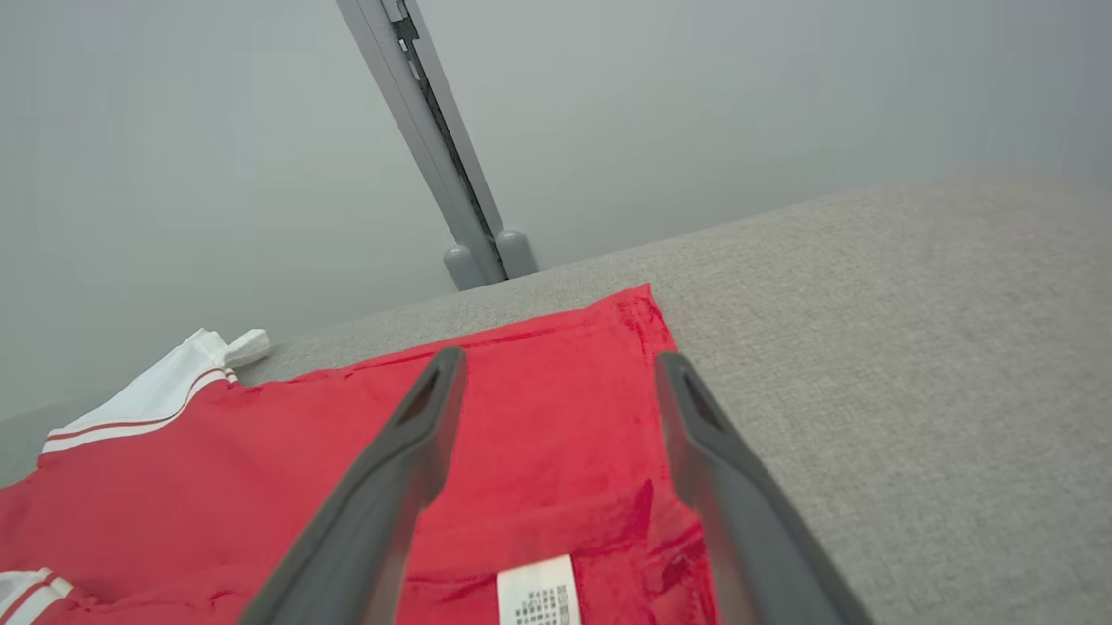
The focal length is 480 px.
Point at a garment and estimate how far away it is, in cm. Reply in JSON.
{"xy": [160, 510], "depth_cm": 24.2}
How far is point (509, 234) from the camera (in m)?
0.605
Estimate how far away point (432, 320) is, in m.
0.328
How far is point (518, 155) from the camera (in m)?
0.542
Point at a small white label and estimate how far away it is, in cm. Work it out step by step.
Position in the image: (540, 613)
Edge pixels: (499, 621), (579, 611)
Size in the image = √((579 - 499)² + (621 - 611)²) = 81 px
True size ≈ 2.6 cm
Distance from the camera = focal length × true size / size in the image = 480 × 2.6 / 81 = 15.4 cm
